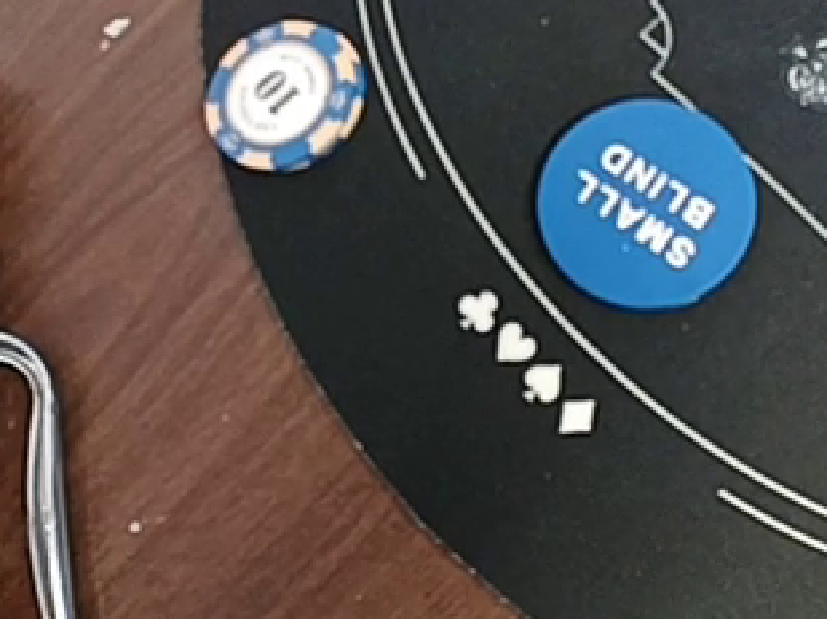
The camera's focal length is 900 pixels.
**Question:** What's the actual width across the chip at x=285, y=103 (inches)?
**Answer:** Maybe 1.6 inches.

